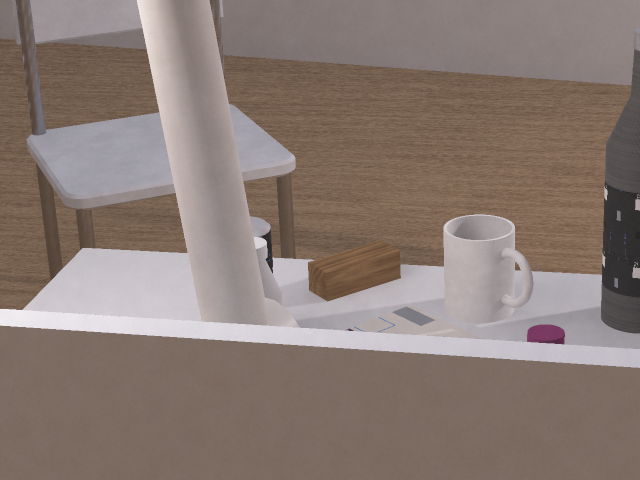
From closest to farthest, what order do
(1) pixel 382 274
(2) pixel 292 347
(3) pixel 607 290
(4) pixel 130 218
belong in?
(2) pixel 292 347 < (3) pixel 607 290 < (1) pixel 382 274 < (4) pixel 130 218

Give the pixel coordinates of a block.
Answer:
(354,270)

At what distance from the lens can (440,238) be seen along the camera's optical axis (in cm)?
353.4

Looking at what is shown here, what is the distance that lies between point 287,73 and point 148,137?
2092mm

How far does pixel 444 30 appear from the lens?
4810mm

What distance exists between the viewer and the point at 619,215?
1.436 m

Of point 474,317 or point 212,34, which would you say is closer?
point 212,34

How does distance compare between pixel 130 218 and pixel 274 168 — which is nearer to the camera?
pixel 274 168

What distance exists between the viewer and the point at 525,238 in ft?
11.516

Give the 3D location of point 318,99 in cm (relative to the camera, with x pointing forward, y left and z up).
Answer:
(463.5, 0.5, 44.3)

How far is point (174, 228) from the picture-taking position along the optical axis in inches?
144.58

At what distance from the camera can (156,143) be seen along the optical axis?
2.842 m

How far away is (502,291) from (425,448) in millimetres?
764

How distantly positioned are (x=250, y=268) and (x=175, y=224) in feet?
8.345

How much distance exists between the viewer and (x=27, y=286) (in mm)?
3380

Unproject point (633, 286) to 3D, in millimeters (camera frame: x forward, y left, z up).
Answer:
(1454, -310, -46)

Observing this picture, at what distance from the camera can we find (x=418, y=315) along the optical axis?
1533 millimetres

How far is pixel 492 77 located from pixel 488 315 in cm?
334.5
